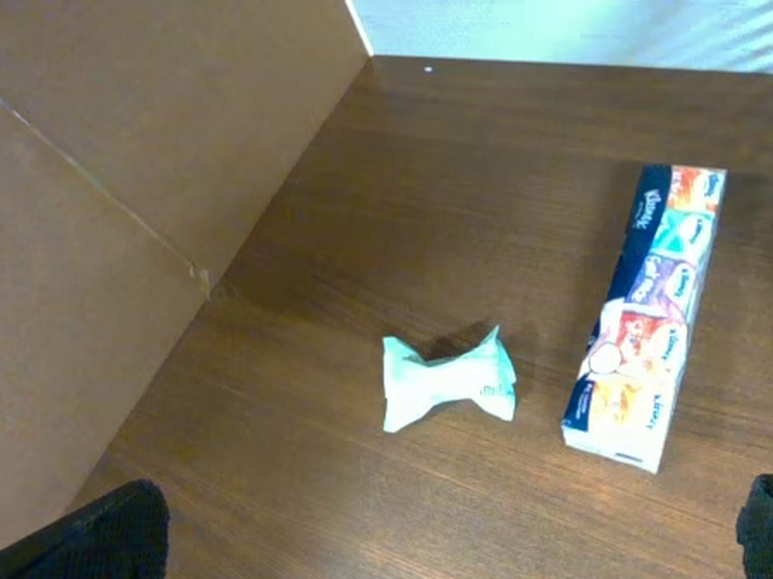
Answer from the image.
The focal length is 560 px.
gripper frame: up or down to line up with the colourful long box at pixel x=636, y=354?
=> down
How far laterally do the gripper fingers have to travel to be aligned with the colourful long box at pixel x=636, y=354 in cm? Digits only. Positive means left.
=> -12.5
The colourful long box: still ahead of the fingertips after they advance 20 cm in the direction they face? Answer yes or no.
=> yes
